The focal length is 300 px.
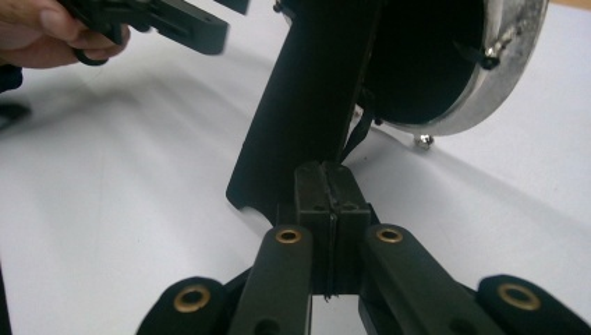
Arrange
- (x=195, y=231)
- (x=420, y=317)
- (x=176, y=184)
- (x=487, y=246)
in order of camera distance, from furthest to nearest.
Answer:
(x=176, y=184)
(x=195, y=231)
(x=487, y=246)
(x=420, y=317)

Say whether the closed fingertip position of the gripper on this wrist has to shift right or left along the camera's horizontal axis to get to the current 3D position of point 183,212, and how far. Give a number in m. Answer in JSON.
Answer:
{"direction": "left", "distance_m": 0.077}

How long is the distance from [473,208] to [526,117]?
0.315 ft

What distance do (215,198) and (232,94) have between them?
0.111m

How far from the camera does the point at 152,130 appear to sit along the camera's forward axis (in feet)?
0.789

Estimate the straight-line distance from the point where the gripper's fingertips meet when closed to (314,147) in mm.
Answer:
14

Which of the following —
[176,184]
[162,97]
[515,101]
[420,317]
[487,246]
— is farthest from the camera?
[162,97]

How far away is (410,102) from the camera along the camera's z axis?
162 millimetres

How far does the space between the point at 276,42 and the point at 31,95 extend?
24.6 cm

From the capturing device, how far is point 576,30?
0.921 ft

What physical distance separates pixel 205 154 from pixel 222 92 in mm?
75

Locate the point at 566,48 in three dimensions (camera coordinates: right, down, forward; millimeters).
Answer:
(237, -104, 263)

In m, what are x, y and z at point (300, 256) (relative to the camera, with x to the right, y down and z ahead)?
(0.001, 0.018, 0.061)

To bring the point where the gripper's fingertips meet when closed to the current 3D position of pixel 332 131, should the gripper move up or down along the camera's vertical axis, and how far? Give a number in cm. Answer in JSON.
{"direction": "up", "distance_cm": 1.9}

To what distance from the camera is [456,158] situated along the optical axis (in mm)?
193

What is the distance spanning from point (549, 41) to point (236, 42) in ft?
0.983

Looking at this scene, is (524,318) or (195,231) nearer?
(524,318)

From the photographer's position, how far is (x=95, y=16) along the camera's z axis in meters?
0.172

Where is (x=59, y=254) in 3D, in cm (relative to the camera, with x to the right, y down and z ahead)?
(-13.6, 5.0, 17.3)

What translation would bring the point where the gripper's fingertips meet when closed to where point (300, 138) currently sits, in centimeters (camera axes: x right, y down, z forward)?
(-0.7, -1.7, 0.3)

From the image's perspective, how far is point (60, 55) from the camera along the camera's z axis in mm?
238

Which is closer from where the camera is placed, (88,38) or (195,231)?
(195,231)

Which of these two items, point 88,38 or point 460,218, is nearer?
point 460,218

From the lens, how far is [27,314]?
5.98 inches

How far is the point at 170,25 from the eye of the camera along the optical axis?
0.181m

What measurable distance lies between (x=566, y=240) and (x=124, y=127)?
300 mm

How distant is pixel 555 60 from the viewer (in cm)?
25.3
